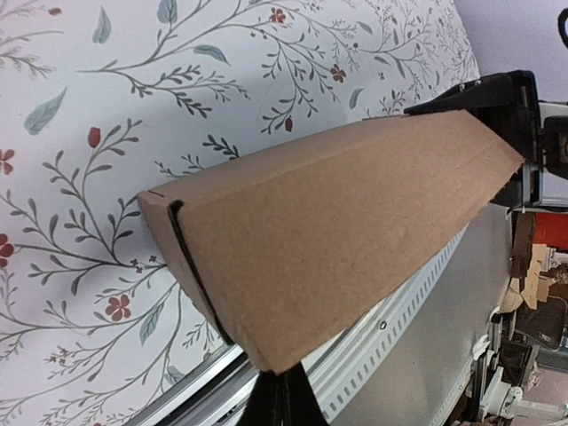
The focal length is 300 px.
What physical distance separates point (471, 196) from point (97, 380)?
0.720ft

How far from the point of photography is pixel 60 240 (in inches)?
5.17

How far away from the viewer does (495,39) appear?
458 mm

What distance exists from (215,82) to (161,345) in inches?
6.67

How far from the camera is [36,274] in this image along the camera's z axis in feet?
0.402

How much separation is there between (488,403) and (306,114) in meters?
0.978

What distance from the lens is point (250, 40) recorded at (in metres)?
0.194

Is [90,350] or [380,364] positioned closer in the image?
[90,350]

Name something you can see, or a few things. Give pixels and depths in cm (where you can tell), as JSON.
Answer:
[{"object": "paper box", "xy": [337, 231]}, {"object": "rail", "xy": [399, 324], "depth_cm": 31.6}]

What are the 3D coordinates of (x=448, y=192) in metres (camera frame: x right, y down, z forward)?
(0.064, -0.006, 0.104)

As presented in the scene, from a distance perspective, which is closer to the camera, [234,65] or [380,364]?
[234,65]

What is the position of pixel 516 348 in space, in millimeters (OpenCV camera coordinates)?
(2608, 1553, 2411)

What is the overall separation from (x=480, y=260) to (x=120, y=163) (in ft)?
1.956

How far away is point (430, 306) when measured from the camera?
0.363m

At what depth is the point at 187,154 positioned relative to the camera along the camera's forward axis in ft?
0.568

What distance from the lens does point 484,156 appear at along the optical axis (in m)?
0.129

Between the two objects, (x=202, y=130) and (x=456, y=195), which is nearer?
(x=456, y=195)

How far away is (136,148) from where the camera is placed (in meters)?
0.155
